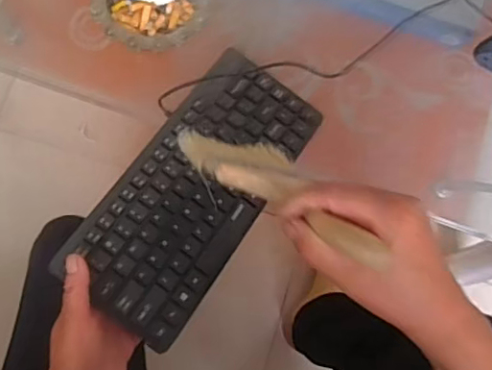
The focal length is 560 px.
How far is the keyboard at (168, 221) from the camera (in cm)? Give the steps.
Edge pixels: (278, 80), (102, 314)
True size ≈ 27.5 cm
Size in the image = sqrt((278 - 102)^2 + (314 - 80)^2) = 293 px
Distance = focal length * true size / size in the image = 560 * 27.5 / 293 = 52.6 cm
